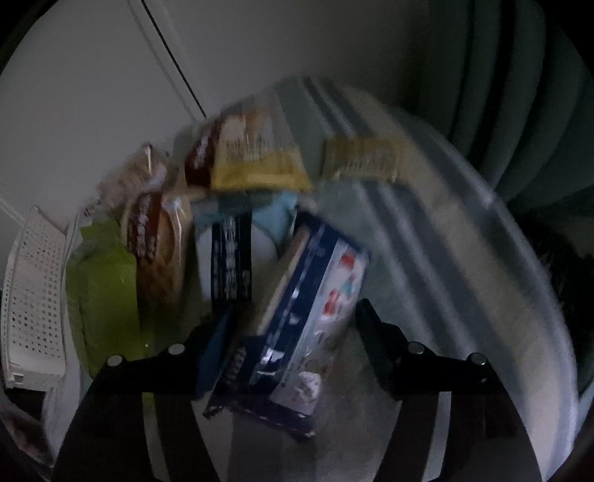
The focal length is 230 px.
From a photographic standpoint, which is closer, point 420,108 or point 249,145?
point 249,145

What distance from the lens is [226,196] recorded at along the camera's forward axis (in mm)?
176

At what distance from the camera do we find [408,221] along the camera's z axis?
14.5cm

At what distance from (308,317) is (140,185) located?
0.570ft

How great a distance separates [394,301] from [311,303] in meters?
0.056

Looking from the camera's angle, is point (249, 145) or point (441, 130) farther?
point (441, 130)

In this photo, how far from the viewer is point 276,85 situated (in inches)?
10.44

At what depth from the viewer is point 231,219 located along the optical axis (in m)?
0.133

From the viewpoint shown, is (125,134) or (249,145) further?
(125,134)

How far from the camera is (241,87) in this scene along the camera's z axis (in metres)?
0.256

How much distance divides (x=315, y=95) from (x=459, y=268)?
0.243m

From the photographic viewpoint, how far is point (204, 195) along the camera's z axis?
162 millimetres

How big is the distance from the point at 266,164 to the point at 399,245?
109 mm

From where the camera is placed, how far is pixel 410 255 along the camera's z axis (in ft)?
0.437

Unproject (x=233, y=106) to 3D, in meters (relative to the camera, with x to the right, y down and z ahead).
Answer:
(-0.089, -0.197, 0.268)

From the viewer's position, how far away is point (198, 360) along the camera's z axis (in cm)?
6.9

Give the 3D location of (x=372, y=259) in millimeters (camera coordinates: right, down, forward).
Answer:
(48, 8, 140)

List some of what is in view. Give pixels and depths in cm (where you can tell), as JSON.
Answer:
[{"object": "bread pack", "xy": [160, 241], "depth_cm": 14.6}, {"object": "blue snack packet", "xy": [308, 297], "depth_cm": 9.9}, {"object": "pale blue packet", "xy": [232, 260], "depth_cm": 12.8}, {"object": "green pack", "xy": [104, 282], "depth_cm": 10.8}, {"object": "teal curtain", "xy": [520, 93]}, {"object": "cloth", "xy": [446, 260], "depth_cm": 12.3}]
